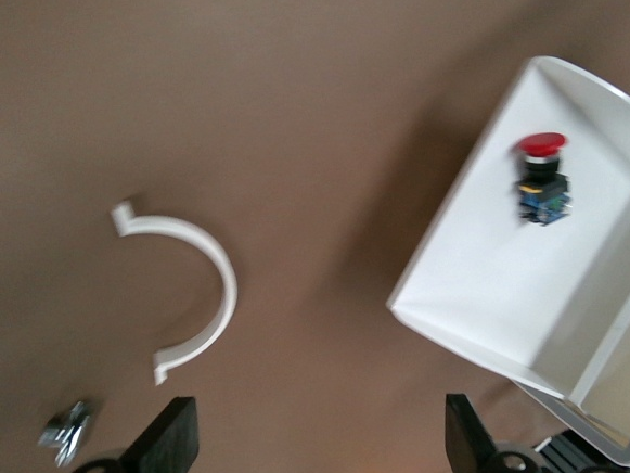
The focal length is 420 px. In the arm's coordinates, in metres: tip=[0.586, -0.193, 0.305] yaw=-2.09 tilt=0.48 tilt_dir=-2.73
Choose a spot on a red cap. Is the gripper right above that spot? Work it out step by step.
Red cap: pixel (540, 145)
Where the gripper would land: (223, 207)
Error right in the picture: about 0.259 m
Error up in the picture: about 0.063 m
Picture right, in the arm's axes = (cos(yaw), sin(yaw)) = (cos(-2.09), sin(-2.09)) = (-0.496, -0.868)
Picture up, in the arm's axes = (-sin(yaw), cos(yaw)) = (0.868, -0.496)
Move = error right * picture right + error up * picture up = 0.259 * (-0.496, -0.868) + 0.063 * (0.868, -0.496) = (-0.074, -0.256) m
Goal = tip + move = (0.586, -0.193) + (-0.074, -0.256) = (0.512, -0.449) m
Distance to move = sqrt((-0.074)^2 + (-0.256)^2) = 0.266 m
Lined up (within 0.02 m)? 0.266 >= 0.02, so no
